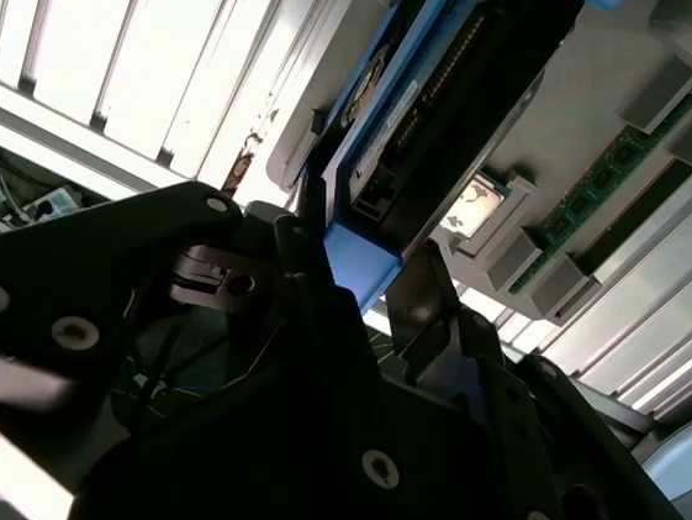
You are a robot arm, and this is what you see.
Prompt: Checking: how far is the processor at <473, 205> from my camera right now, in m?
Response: The depth is 0.272 metres.

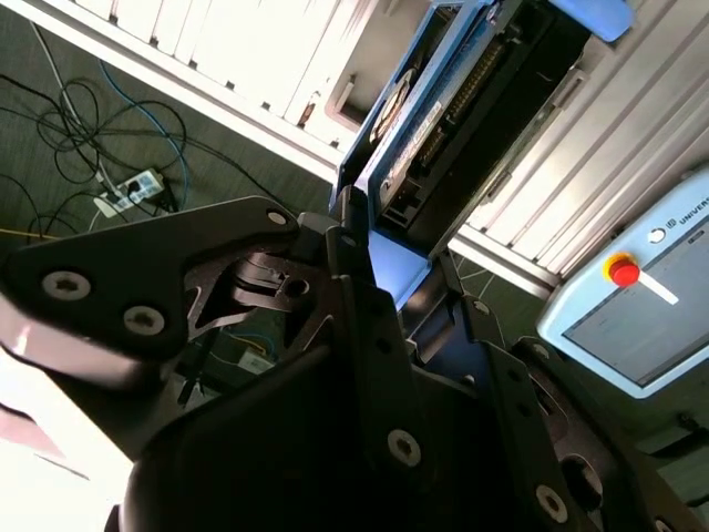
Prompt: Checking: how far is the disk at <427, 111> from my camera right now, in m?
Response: The depth is 0.143 metres.

